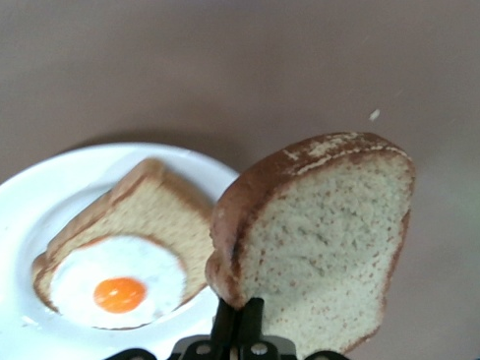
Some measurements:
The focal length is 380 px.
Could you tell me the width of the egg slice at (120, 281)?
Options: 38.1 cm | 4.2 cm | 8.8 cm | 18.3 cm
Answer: 8.8 cm
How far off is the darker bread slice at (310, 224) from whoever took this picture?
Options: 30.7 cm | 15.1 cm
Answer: 15.1 cm
